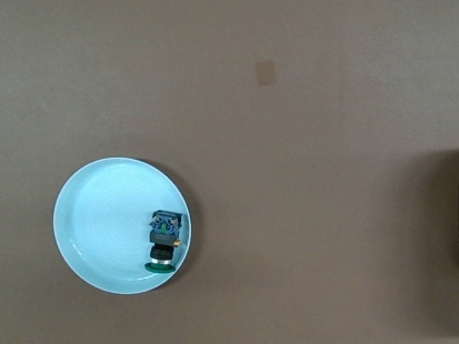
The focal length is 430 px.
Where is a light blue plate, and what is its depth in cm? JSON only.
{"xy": [108, 201], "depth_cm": 57.5}
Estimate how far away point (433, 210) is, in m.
0.56
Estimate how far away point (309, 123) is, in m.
0.55
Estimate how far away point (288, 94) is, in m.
0.55
